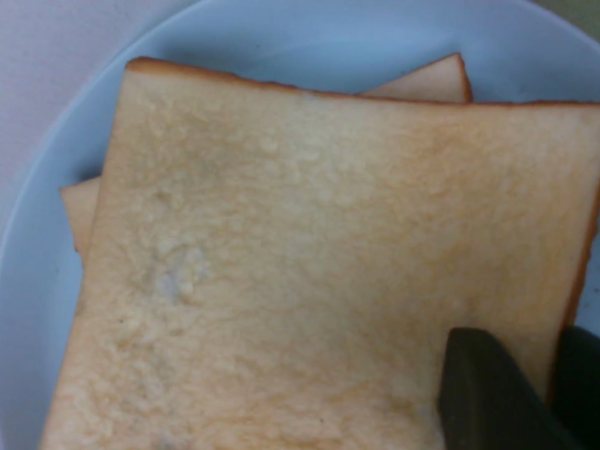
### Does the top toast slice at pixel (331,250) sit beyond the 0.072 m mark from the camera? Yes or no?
yes

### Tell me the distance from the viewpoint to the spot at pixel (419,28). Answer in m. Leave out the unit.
0.143

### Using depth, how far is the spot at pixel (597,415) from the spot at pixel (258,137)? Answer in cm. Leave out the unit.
8.5

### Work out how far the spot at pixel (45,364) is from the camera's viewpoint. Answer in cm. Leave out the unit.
16.1

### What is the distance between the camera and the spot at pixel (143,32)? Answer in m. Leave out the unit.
0.165

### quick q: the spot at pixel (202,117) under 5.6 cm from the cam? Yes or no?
no

